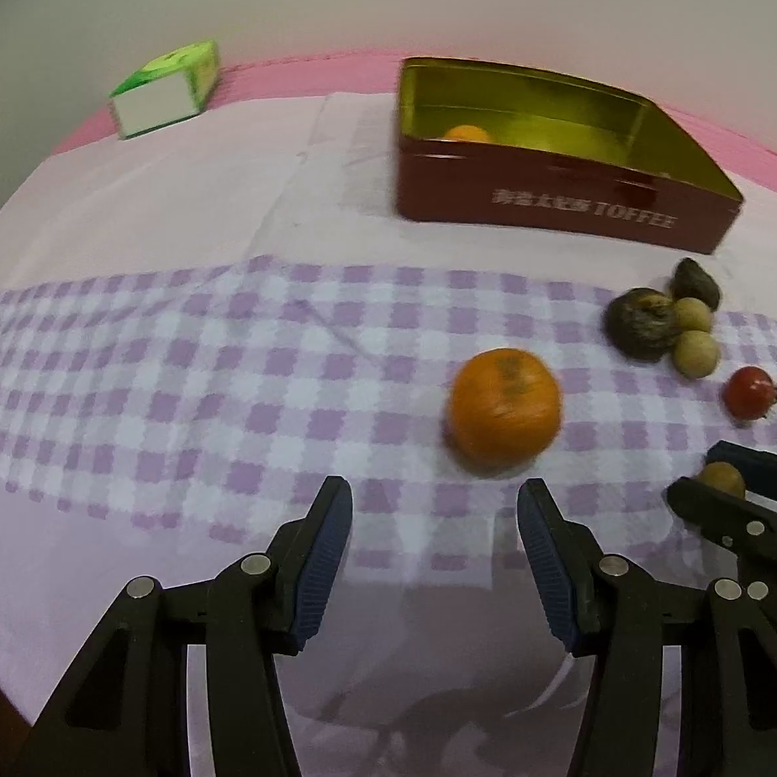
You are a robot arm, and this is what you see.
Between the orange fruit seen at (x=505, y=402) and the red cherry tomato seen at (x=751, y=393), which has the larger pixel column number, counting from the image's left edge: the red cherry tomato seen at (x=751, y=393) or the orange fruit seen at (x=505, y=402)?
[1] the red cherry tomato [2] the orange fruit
[1]
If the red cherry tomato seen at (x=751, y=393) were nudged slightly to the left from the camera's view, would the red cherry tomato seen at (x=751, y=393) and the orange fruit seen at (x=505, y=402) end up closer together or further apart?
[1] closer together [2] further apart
[1]
